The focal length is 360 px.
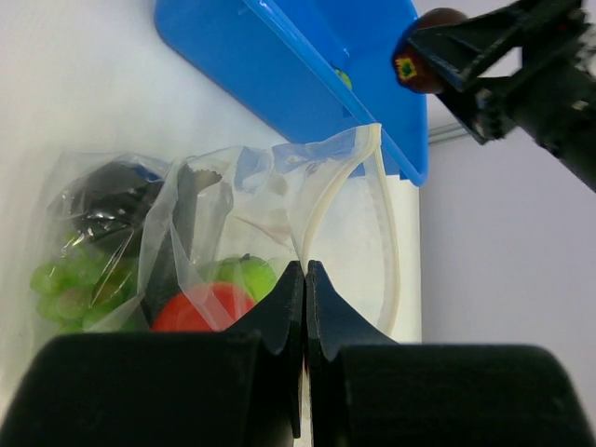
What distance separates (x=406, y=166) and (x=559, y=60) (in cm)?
19.4

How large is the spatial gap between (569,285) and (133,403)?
0.817 meters

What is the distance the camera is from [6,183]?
221mm

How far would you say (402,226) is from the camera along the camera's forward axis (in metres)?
0.750

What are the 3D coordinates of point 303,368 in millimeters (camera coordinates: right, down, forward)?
(0, 40, 100)

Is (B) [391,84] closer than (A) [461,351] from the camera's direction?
No

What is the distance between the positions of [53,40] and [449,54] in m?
0.302

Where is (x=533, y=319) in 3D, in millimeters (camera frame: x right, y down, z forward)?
(434, 180, 678)

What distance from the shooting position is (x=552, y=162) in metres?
0.749

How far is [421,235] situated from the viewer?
0.862 m

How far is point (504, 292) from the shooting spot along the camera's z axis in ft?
2.368

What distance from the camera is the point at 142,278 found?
9.33 inches

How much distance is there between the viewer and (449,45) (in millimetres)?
304

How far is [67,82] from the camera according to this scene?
258mm

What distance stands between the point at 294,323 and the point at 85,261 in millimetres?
201

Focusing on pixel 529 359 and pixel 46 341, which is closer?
pixel 529 359

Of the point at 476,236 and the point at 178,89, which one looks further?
the point at 476,236
